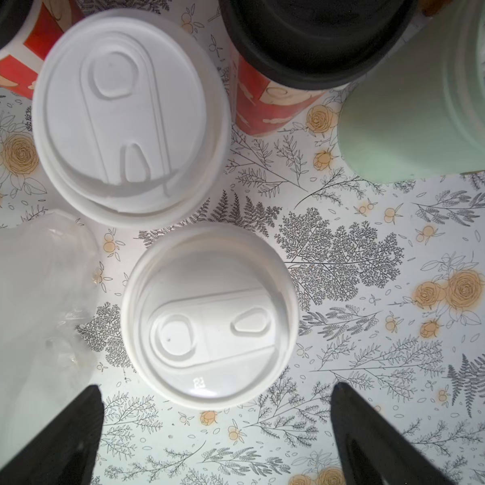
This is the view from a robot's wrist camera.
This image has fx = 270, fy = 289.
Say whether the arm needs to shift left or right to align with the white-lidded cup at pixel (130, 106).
From what I can see, left.
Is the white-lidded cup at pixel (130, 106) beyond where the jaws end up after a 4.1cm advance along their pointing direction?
yes
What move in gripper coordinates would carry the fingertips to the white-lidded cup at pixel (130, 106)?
You'd move 3.5cm left, 8.5cm up and 6.0cm forward.
